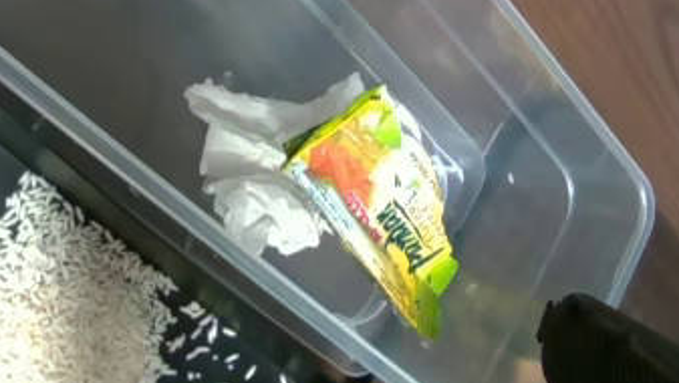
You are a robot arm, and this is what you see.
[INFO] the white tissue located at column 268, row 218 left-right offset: 10 millimeters to the right
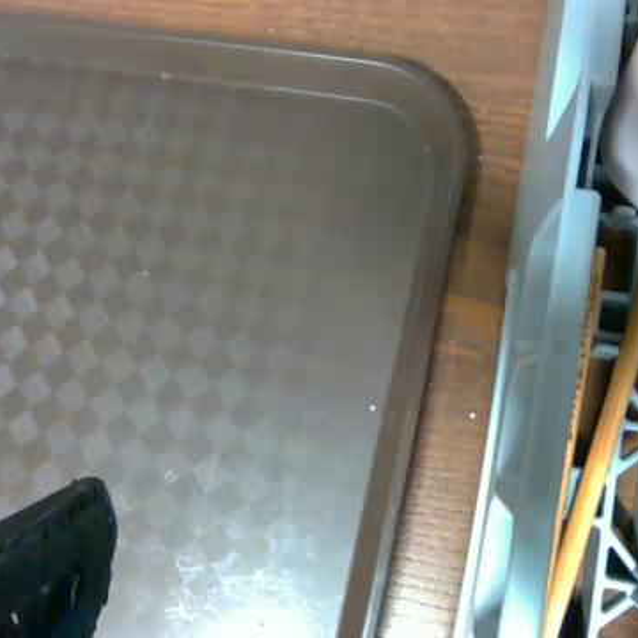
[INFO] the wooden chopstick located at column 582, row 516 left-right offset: 68 millimeters to the right
